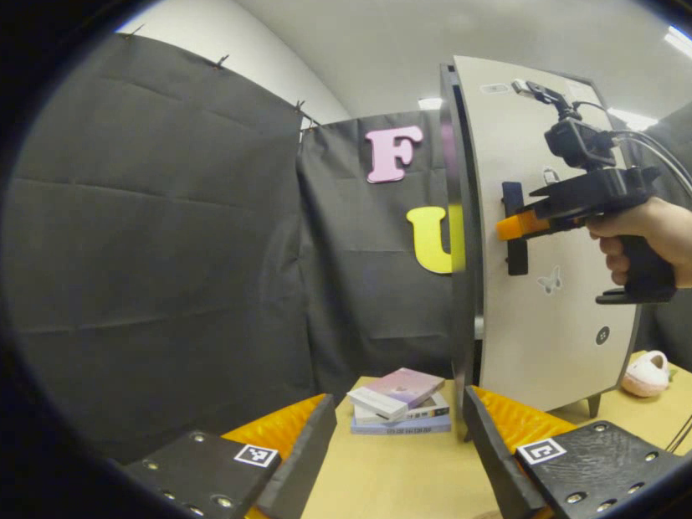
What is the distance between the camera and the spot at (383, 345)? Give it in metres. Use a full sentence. The spot at (383, 345) lies at roughly 1.026 metres from the camera.
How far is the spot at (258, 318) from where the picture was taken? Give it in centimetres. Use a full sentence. Relative to the camera, the spot at (258, 318) sits at a depth of 94.6 centimetres.
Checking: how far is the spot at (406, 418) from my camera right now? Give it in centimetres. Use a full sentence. The depth of the spot at (406, 418) is 55.1 centimetres.
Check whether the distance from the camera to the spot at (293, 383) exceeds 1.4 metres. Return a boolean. false
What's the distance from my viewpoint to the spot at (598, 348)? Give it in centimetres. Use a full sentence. Seen from the camera, the spot at (598, 348) lies at a depth of 31.7 centimetres.
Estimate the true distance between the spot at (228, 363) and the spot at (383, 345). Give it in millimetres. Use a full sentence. The vector from the spot at (228, 363) to the spot at (383, 345) has a length of 604 millimetres.
